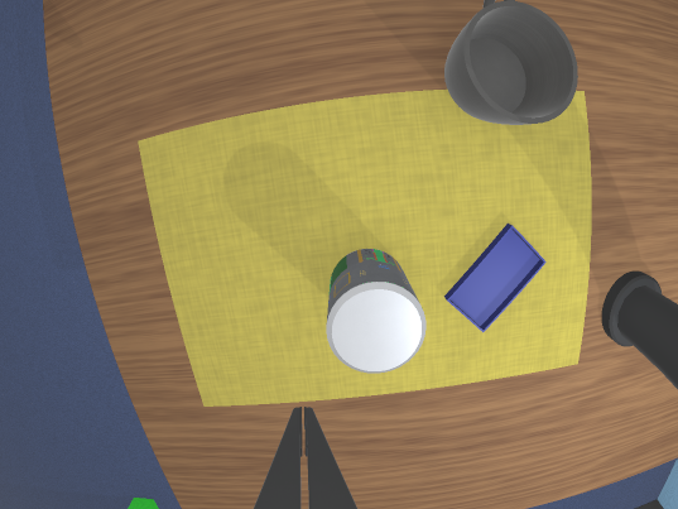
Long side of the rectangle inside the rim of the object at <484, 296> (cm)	9.5
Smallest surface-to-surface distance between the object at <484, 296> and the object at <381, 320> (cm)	4.2
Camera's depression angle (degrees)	76
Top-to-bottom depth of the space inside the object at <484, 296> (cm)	1.0
